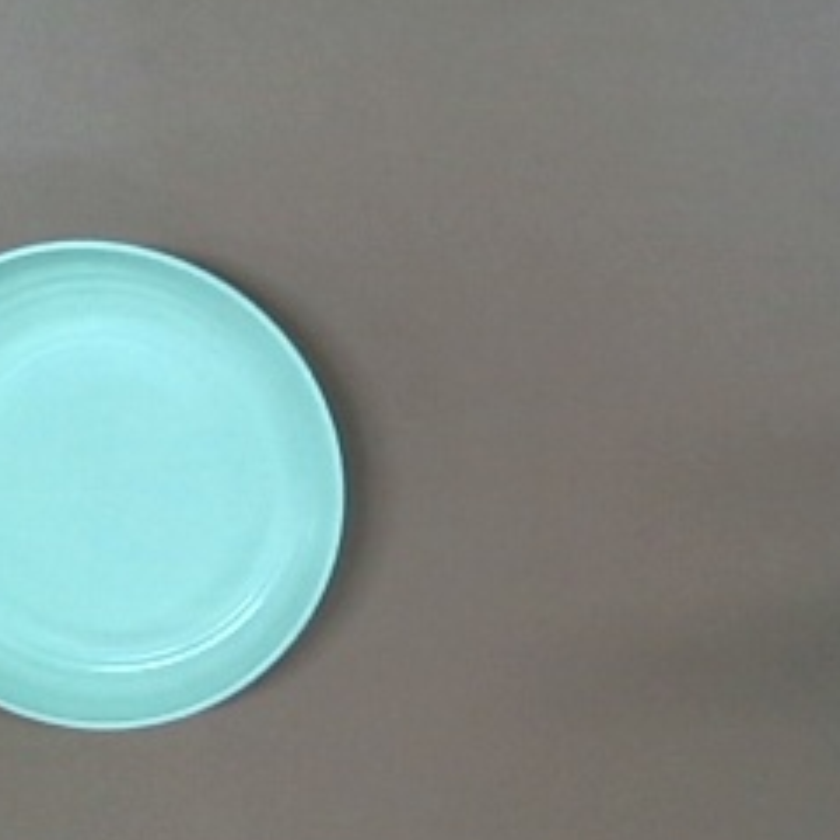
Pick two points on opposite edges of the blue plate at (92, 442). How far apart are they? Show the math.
Real size ≈ 19.8 cm
Edge pixels: (94, 243), (94, 726)
Apparent size = 726 − 243 = 483 px
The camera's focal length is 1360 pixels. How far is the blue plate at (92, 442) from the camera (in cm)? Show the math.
Depth = focal length × real size / apparent size = 1360 × 19.8 / 483 = 55.8 cm
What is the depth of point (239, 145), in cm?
53.1
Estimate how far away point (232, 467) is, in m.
0.555
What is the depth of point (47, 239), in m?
0.541
